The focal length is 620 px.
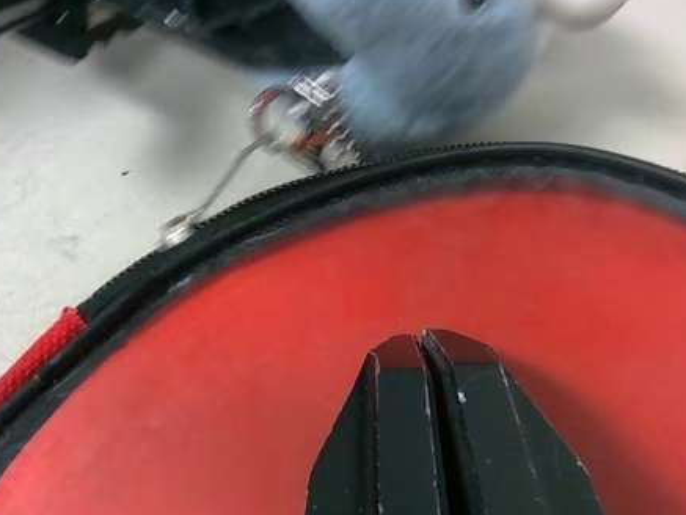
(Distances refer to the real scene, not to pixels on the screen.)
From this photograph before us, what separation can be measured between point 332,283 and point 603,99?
8.8 cm

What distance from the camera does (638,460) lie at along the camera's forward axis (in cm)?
9.4

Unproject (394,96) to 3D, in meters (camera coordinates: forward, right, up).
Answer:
(0.124, 0.010, 0.031)

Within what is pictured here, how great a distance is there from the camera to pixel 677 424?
0.096m

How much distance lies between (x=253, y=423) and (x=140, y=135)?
3.77 inches

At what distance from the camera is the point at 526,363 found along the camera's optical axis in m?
0.103

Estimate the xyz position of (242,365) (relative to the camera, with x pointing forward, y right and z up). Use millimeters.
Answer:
(106, -17, -19)

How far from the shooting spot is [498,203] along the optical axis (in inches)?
4.65

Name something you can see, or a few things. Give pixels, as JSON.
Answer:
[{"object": "small metal chain", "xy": [237, 167]}]

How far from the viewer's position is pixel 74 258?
0.147 meters

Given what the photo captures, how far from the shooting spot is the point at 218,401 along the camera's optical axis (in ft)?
0.340

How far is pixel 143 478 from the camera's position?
99 millimetres

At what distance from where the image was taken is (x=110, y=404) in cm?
10.4

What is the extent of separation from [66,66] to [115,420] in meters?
0.124

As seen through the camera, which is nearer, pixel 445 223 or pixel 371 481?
pixel 371 481

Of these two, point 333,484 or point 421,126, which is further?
point 421,126

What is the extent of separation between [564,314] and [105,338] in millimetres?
81

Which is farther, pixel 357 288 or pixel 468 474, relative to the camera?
pixel 357 288
